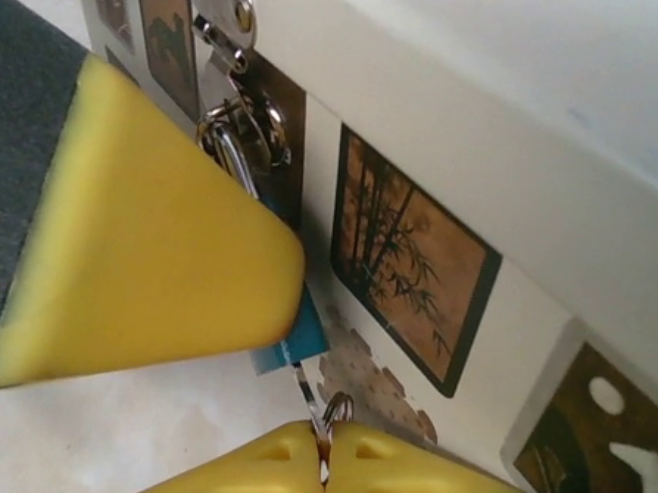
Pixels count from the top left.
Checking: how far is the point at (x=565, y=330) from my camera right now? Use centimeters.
5
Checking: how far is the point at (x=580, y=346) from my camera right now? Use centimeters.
5
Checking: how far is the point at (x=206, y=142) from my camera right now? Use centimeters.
10
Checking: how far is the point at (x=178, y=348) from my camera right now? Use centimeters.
6
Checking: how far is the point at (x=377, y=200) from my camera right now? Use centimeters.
7
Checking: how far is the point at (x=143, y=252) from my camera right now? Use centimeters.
6
